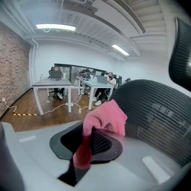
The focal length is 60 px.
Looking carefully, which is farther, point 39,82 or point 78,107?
point 78,107

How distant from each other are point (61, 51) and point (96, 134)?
3466 millimetres

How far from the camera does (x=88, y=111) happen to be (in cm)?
155.6

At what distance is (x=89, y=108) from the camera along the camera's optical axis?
5.228 ft

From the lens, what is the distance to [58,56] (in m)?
2.11

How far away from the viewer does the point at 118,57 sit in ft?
10.69

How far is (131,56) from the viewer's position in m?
2.95

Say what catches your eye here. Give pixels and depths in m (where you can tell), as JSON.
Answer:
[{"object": "mesh backrest", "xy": [165, 119]}, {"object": "pink cloth", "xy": [104, 117], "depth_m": 0.091}]

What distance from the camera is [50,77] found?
1.38 meters

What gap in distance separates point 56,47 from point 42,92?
7.643 feet

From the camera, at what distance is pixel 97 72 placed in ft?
12.24

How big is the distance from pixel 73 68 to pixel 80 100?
82.27 inches

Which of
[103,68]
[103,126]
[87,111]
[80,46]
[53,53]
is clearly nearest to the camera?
[103,126]

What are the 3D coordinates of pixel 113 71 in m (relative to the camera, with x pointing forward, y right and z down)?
(4.272, 1.479, -1.878)

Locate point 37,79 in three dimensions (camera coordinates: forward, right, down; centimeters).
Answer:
(192.7, -291.1, -81.8)

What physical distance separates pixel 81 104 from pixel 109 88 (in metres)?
1.02

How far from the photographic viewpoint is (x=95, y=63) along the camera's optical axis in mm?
3275

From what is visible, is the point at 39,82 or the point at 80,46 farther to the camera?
the point at 80,46
